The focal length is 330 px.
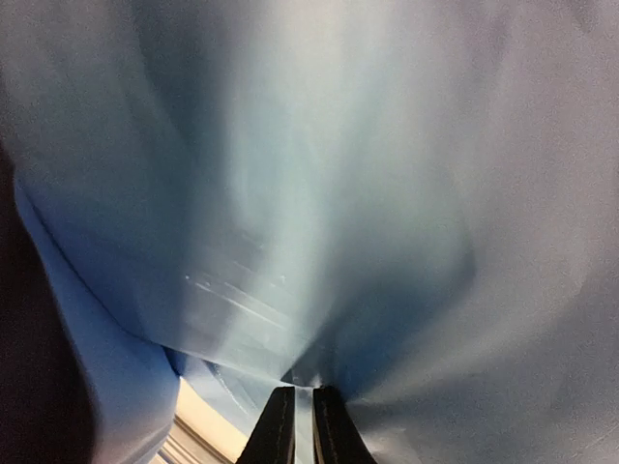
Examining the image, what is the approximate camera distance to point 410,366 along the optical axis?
3.12 inches

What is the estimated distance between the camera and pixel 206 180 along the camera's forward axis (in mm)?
87

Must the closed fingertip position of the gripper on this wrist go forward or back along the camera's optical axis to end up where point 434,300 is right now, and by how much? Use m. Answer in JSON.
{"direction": "back", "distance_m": 0.022}

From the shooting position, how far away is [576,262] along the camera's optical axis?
53mm

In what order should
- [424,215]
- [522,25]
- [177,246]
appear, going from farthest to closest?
[177,246] → [424,215] → [522,25]

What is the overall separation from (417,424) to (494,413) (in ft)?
0.076

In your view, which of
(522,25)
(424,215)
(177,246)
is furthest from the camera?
(177,246)

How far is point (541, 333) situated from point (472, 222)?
3.2 cm

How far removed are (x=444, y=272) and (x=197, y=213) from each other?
67 millimetres

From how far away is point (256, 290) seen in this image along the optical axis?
0.093m

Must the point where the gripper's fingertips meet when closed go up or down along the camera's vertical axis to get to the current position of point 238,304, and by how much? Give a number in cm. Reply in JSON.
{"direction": "up", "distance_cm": 2.9}

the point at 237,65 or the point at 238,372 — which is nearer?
the point at 237,65

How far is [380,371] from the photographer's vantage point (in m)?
0.083

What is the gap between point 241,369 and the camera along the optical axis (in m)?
0.112

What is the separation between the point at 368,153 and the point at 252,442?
68mm

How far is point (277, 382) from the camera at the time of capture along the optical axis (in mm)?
105

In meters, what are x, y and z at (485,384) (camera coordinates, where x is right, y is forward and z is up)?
(0.047, 0.071, -0.039)

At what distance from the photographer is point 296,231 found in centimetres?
8.1

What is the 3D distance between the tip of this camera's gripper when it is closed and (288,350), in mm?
17

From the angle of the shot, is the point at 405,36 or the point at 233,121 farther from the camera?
the point at 233,121

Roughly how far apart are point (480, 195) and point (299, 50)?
4.8cm

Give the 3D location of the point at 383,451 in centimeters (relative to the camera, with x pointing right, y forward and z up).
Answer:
(2.7, 9.1, -7.2)

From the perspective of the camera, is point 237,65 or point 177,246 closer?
point 237,65

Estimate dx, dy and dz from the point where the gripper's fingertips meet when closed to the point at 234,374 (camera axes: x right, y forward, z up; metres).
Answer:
(-0.028, 0.022, -0.002)

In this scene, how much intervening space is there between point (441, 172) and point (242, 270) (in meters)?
0.059

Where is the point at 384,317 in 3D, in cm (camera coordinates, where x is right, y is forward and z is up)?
(2.0, 7.9, -2.1)

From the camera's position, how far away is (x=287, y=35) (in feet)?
0.210
